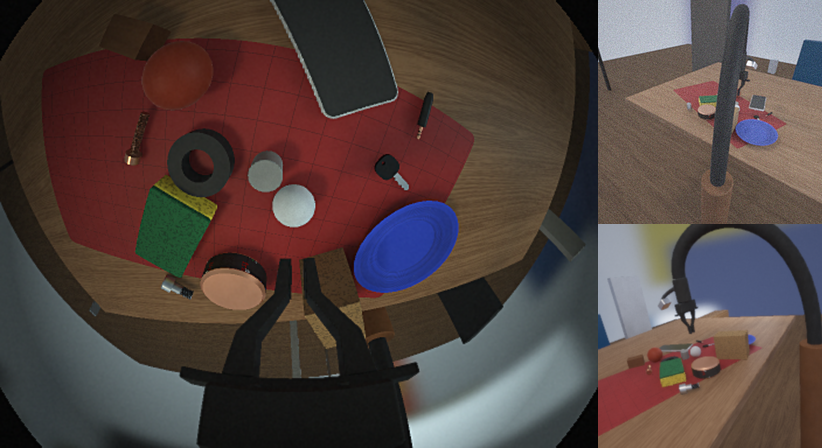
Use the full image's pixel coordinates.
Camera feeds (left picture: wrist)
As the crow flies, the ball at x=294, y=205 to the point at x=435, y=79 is 19.3 cm.
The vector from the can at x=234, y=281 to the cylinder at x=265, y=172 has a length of 13.6 cm.
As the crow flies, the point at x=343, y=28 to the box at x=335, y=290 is 24.6 cm.
